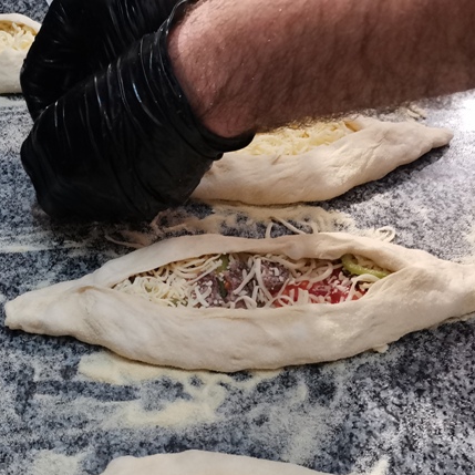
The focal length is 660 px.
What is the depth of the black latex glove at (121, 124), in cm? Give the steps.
Edge pixels: (24, 139), (252, 139)
Real span ~ 14.6 cm
Apparent span = 252 - 24 = 228 px
Distance = focal length * real span / apparent span = 660 * 14.6 / 228 = 42.3 cm
